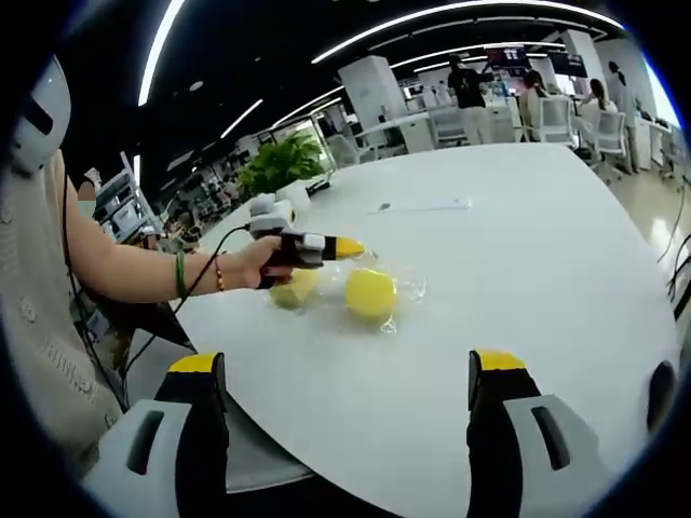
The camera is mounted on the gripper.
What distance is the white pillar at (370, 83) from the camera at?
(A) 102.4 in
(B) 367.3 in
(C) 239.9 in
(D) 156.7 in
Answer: (D)
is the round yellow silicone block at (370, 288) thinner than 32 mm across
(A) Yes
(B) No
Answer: (B)
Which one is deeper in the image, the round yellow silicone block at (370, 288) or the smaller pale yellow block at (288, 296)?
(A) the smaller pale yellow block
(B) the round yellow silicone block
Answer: (A)
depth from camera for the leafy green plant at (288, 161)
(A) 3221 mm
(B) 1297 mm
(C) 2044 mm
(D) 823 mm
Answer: (D)
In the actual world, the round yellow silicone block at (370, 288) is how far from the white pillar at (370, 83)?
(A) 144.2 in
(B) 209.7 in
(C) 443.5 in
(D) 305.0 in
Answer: (B)
